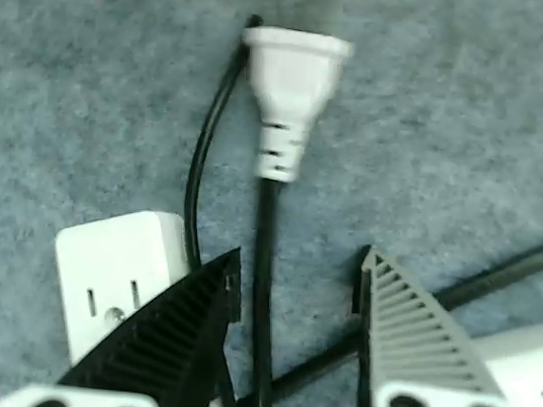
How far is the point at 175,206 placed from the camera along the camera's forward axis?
17.2 centimetres

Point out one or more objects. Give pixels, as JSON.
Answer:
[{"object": "white plug", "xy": [292, 79]}, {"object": "black cord", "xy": [264, 237]}, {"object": "grey carpet", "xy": [464, 105]}, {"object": "outlet socket", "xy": [121, 277]}]

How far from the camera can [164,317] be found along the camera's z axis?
0.331 feet

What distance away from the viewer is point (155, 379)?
0.086 meters

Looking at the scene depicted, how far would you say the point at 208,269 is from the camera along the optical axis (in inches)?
4.70
